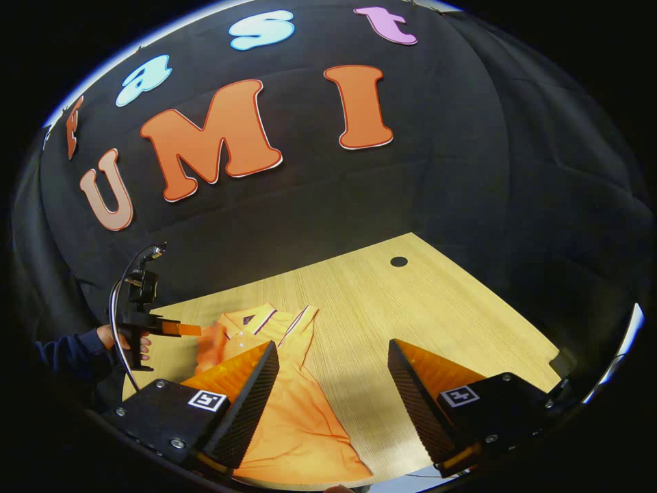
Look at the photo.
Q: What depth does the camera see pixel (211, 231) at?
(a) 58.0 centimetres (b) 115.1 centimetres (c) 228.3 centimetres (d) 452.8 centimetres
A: a
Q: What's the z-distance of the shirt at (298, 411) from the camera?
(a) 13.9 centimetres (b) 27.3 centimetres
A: b
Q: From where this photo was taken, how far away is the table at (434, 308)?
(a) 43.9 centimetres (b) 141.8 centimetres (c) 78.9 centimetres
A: a
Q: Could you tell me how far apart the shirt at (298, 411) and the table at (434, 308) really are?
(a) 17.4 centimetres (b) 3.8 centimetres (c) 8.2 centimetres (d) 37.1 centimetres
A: d
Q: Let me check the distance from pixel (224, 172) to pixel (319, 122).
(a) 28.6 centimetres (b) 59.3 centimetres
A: a
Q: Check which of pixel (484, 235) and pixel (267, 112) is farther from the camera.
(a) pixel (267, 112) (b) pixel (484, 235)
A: b
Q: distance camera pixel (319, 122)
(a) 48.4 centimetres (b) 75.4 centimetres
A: a
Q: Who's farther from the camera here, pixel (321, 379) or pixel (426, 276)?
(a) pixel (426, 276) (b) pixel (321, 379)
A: a
